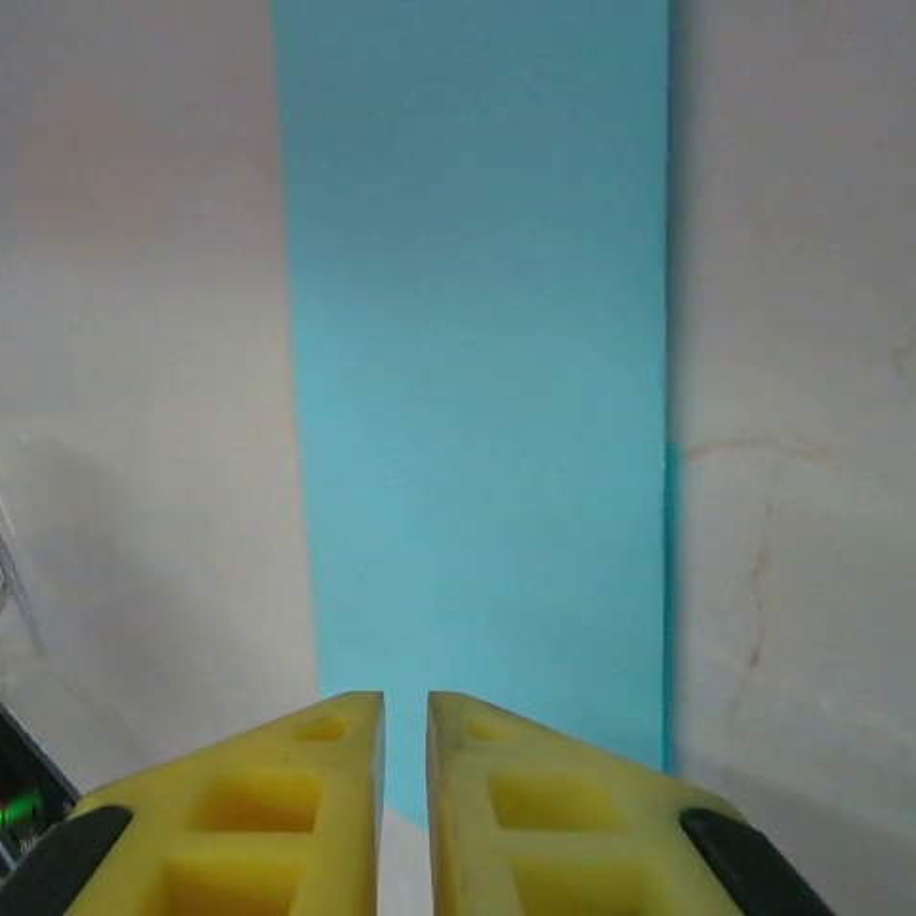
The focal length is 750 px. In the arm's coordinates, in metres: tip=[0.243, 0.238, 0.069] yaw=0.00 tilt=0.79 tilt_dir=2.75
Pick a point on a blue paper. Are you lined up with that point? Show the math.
Blue paper: pixel (472, 144)
Spot straight below the gripper: (627, 597)
Offset right in the picture ≈ -0.036 m
Offset up in the picture ≈ 0.082 m
Picture right, in the arm's axes = (cos(yaw), sin(yaw)) = (cos(0.00), sin(0.00)) = (1.000, 0.000)
Picture up, in the arm's axes = (-sin(yaw), cos(yaw)) = (0.000, 1.000)
Move = offset right × picture right + offset up × picture up = -0.036 × (1.000, 0.000) + 0.082 × (0.000, 1.000) = (-0.036, 0.082) m
Goal = tip + move = (0.243, 0.238) + (-0.036, 0.082) = (0.207, 0.320) m
Distance to move = √((-0.036)² + 0.082²) = 0.090 m
Lined up (within 0.02 m)? 0.090 ≥ 0.02, so no
